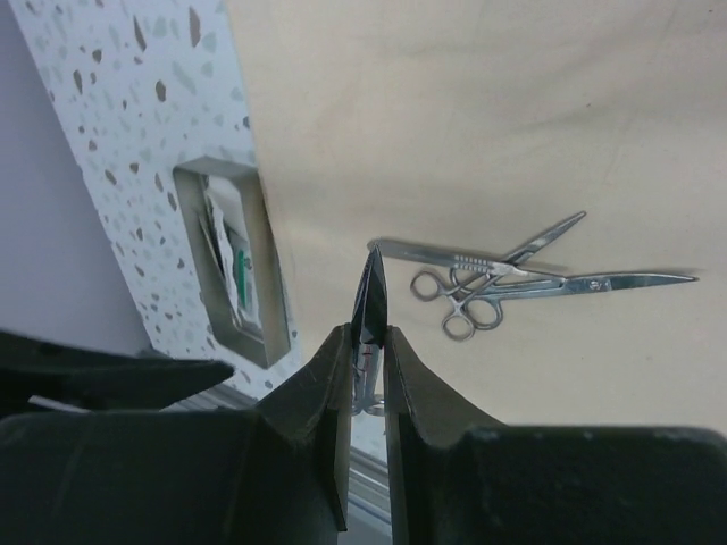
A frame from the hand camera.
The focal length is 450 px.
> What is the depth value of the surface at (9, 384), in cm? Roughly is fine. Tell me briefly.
The surface at (9, 384) sits about 19 centimeters away.
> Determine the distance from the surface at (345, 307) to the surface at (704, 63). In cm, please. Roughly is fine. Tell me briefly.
Estimated: 27 centimeters.
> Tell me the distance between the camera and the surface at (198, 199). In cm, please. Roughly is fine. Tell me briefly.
42 centimeters or so.
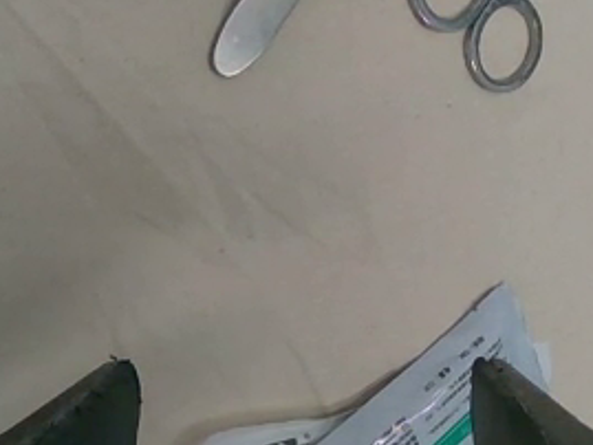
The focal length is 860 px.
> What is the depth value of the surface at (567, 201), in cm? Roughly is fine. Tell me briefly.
The surface at (567, 201) sits about 27 centimeters away.
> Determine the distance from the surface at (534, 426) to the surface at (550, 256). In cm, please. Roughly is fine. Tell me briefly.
Estimated: 17 centimeters.
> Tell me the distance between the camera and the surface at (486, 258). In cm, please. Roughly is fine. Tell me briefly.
26 centimeters or so.
